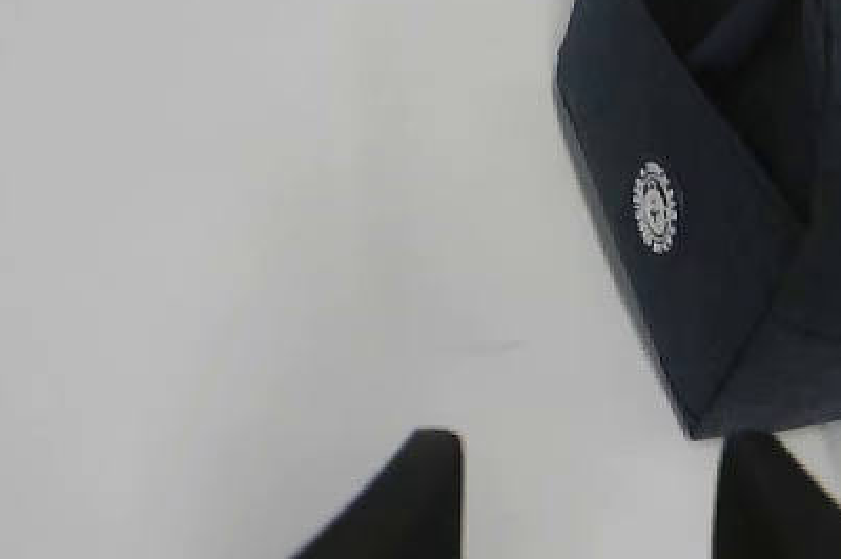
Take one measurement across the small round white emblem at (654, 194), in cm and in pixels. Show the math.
Physical size ≈ 3.5 cm
Opposite edges: (654, 162), (654, 253)
Size in pixels = 253 - 162 = 91 px
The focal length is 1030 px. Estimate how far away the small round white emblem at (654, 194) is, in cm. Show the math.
Distance = focal length · physical size / size in pixels = 1030 · 3.5 / 91 = 39.6 cm
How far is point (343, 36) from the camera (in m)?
0.536
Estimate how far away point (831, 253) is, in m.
0.285
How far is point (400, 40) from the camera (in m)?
0.534
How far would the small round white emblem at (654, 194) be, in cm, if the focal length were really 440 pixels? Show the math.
Distance = focal length · physical size / size in pixels = 440 · 3.5 / 91 = 16.9 cm
